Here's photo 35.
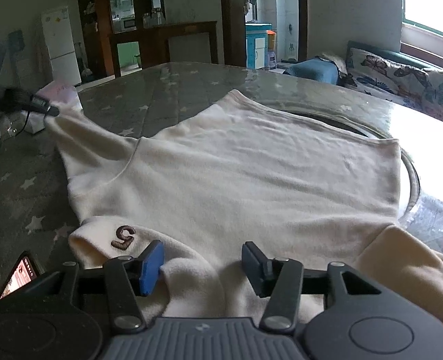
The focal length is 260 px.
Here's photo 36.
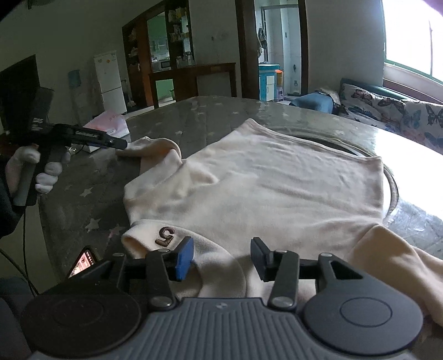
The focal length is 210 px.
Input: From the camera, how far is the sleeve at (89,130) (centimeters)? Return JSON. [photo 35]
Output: {"answer_cm": 29}
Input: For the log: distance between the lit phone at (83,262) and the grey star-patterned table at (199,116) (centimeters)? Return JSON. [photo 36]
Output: {"answer_cm": 46}
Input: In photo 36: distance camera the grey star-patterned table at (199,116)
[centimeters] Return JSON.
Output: {"answer_cm": 52}
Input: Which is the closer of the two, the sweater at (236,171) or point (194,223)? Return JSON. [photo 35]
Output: {"answer": "point (194,223)"}
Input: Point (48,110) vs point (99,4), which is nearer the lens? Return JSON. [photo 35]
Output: {"answer": "point (48,110)"}
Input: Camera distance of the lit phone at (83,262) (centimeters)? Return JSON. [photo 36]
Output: {"answer_cm": 14}
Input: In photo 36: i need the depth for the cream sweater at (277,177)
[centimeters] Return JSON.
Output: {"answer_cm": 27}
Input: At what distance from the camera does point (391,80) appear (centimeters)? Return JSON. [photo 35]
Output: {"answer_cm": 130}
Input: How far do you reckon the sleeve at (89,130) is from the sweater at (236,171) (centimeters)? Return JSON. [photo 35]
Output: {"answer_cm": 19}
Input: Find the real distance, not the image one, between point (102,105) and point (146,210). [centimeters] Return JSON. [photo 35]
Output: {"answer_cm": 35}
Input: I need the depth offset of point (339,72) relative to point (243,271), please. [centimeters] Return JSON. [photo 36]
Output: {"answer_cm": 131}
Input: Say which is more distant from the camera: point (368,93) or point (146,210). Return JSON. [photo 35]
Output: {"answer": "point (368,93)"}
